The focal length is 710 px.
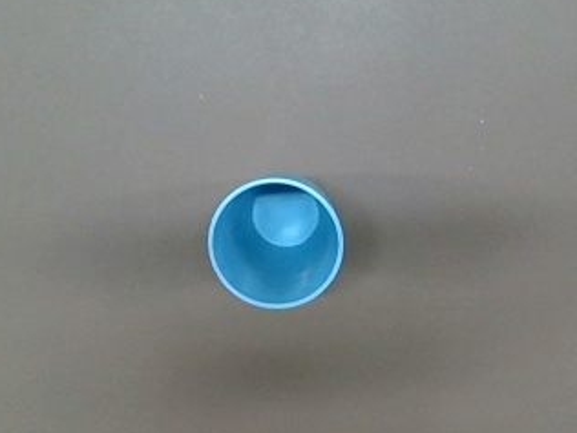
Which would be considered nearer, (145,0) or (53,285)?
(145,0)

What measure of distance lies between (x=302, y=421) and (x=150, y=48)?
0.296 meters

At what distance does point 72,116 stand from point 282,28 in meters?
0.157

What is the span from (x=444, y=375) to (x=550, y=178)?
168 mm

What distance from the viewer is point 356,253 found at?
52.0 centimetres

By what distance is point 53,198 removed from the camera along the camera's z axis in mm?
522

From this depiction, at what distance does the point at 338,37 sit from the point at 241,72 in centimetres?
6.9

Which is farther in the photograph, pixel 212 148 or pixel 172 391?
pixel 172 391

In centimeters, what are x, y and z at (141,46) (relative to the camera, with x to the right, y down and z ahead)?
(-9.8, -11.2, 49.9)

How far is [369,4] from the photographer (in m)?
0.485

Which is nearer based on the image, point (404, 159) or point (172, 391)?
point (404, 159)

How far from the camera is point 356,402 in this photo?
0.543m

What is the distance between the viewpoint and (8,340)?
54.6 cm

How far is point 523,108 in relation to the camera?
19.41 inches

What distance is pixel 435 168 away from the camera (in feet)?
1.655

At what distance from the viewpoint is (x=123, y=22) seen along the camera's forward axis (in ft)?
1.627

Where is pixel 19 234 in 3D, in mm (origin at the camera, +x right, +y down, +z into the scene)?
(-195, 15, 529)

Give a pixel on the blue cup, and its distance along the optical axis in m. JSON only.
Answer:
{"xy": [278, 245], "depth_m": 0.520}
